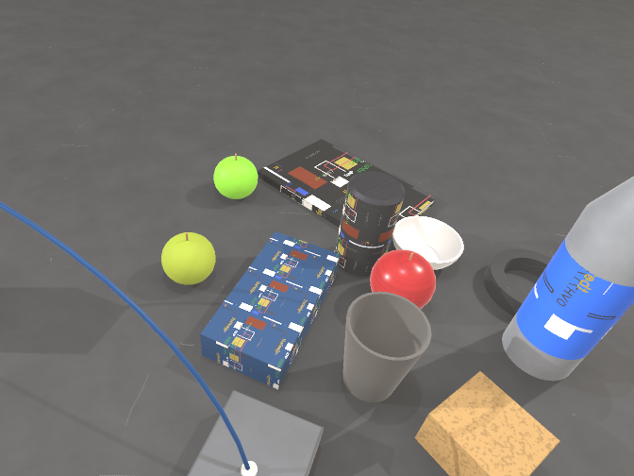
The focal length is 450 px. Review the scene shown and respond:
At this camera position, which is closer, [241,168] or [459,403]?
[459,403]

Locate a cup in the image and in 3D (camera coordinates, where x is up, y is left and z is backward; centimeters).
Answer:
(384,335), at (-10.0, -6.9, -47.1)

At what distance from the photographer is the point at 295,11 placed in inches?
56.52

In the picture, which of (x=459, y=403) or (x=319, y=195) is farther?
(x=319, y=195)

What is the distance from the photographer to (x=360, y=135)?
87.0 centimetres

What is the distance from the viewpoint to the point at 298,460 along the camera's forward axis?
1.217 feet

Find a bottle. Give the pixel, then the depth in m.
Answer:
[609,258], 0.397 m

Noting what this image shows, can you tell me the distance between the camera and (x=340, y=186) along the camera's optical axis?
0.713m

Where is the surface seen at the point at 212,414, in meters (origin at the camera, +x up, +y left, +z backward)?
(-0.167, 0.099, -0.424)

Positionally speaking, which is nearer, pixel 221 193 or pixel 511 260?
pixel 511 260

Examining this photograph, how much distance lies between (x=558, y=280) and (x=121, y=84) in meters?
0.876

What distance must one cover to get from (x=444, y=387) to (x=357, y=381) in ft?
0.348

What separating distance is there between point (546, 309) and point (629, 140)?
2.362ft

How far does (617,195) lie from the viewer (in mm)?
395

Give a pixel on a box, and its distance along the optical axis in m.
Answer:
[484,433], 0.396 m

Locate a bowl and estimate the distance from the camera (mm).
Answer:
(428, 240), 646 mm

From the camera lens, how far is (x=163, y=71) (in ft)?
3.259

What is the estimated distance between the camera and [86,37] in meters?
1.097

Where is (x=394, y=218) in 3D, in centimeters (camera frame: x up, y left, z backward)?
(2.3, -9.0, -53.3)

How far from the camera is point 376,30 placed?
1370 mm

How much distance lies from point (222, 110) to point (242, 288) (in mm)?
510
